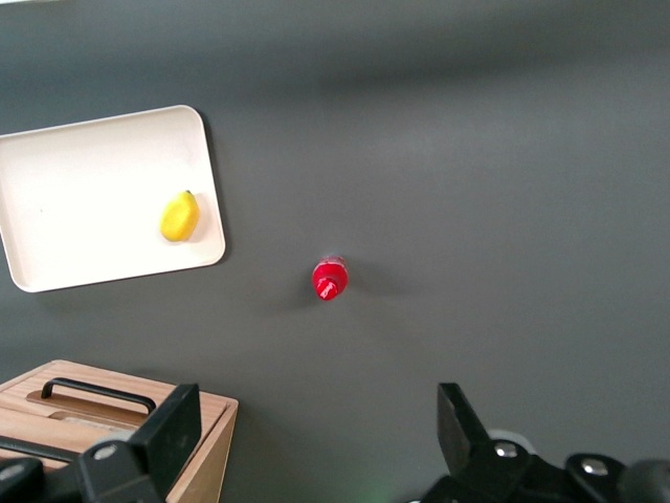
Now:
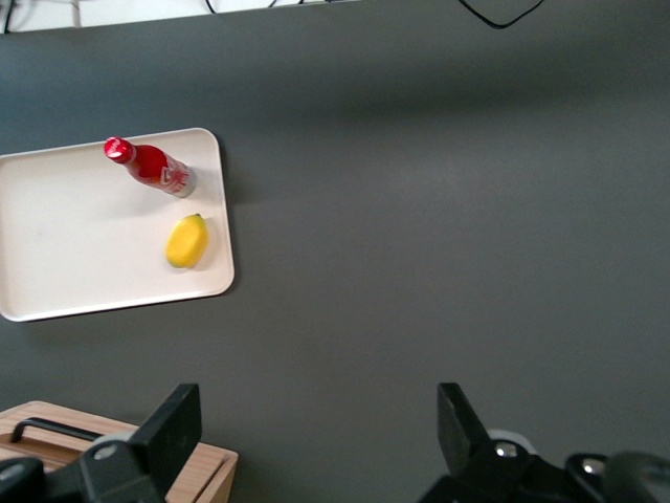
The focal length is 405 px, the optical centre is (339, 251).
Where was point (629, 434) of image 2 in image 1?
[580, 378]
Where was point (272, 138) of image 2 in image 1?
[255, 114]
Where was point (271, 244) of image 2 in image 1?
[258, 216]
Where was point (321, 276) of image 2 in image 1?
[306, 245]
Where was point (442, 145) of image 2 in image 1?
[419, 117]
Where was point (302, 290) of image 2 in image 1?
[288, 259]
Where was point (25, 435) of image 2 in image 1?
[54, 391]
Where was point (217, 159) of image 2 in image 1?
[202, 136]
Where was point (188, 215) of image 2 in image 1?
[179, 192]
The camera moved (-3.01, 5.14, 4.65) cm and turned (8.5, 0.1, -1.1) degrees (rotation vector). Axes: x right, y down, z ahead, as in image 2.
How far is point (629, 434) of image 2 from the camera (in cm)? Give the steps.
Match in image 1: (580, 378)
Lens distortion: small
Without the rotation = (580, 378) rotated by (-8.5, -0.1, 1.1) degrees = (591, 453)
Shift in x = 591 - 629 = -38 px
Pixels from centre = 591 - 339 = 252 px
Depth = (focal length * move right - pixels from centre * move ahead) / shift = (405 * (-3.01) - 252 * 4.65) / (-38) = (-1219.05 - 1171.8) / (-38) = -2390.85 / (-38) = 62.9 cm
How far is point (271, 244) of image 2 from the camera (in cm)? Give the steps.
Match in image 1: (258, 216)
Lens distortion: small
Without the rotation = (258, 216) rotated by (-8.5, -0.1, 1.1) degrees = (258, 275)
Shift in y = 275 - 244 = 31 px
Pixels from centre = 275 - 251 = 24 px
Depth = (focal length * move down - pixels from centre * move ahead) / shift = (405 * 5.14 - 24 * 4.65) / 31 = (2081.7 - 111.6) / 31 = 1970.1 / 31 = 63.6 cm
